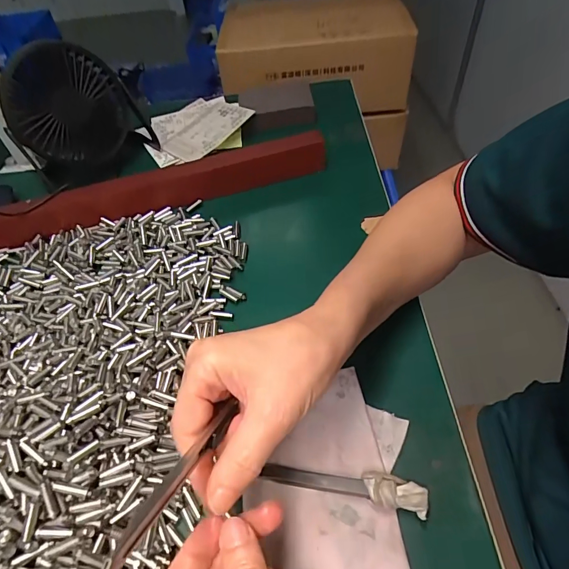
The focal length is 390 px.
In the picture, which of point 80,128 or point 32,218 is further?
point 80,128

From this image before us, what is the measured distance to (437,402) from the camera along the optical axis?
0.867ft

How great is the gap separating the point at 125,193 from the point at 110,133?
110 millimetres

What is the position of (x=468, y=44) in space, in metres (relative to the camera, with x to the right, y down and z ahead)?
(0.562, -0.736, 1.196)

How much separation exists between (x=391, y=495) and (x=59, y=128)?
46.6cm

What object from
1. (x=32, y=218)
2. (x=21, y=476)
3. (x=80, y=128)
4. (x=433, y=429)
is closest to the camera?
(x=21, y=476)

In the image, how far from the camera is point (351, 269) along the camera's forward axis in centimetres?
25.6

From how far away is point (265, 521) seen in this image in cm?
18.2

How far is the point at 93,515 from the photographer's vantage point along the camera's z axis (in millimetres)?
218

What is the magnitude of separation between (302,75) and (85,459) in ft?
2.562

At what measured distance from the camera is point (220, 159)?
40.8 centimetres

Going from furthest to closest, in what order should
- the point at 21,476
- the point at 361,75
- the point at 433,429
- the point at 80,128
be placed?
the point at 361,75
the point at 80,128
the point at 433,429
the point at 21,476

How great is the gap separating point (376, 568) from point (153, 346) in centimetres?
20.5

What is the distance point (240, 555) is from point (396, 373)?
15.9cm

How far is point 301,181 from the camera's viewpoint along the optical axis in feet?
1.444

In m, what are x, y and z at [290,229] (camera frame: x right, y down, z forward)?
(0.006, -0.064, 0.445)

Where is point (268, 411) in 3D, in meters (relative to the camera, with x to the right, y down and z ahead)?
(-0.008, 0.059, 0.181)

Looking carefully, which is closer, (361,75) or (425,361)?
(425,361)

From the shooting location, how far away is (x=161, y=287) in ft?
1.110

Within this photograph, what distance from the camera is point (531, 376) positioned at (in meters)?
0.460

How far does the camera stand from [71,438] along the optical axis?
9.10 inches

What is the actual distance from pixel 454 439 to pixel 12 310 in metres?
0.375
